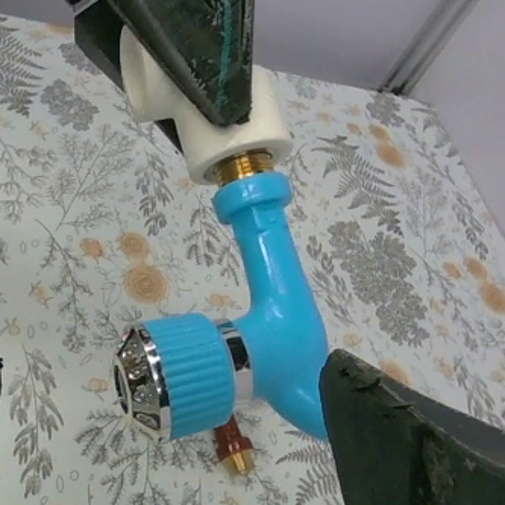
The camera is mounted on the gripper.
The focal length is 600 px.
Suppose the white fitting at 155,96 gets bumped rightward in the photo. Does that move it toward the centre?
yes
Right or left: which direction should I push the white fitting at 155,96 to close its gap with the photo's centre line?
right
